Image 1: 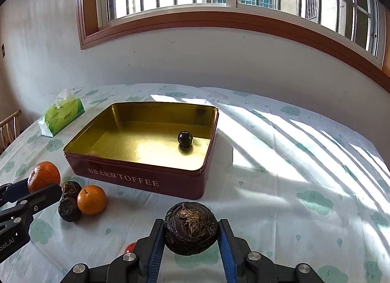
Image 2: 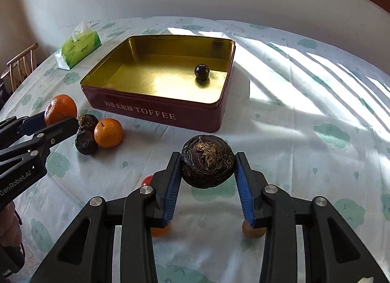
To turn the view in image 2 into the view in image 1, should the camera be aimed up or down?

up

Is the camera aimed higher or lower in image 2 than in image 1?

lower

